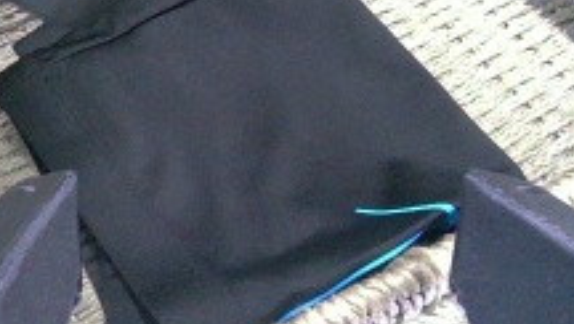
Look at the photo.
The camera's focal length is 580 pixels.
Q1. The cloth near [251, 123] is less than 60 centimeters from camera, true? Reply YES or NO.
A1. YES

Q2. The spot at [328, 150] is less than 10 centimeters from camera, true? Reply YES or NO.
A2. NO

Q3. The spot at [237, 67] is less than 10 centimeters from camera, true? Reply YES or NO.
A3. NO

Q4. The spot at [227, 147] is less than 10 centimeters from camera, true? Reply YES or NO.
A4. NO

